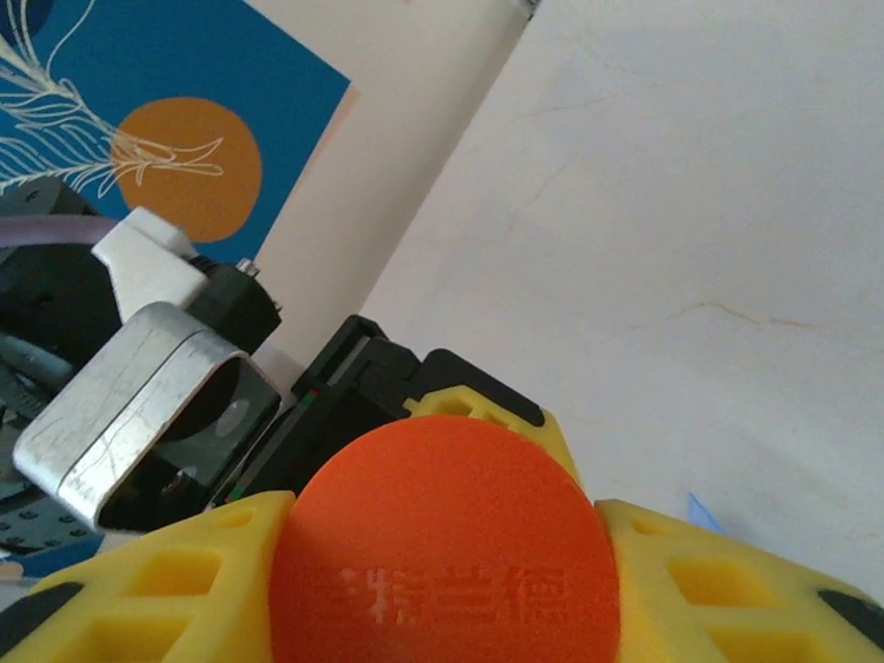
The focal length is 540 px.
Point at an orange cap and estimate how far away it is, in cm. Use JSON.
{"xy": [439, 544], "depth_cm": 7.1}
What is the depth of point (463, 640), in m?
0.07
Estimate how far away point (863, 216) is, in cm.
30.1
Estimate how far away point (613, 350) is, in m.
0.39
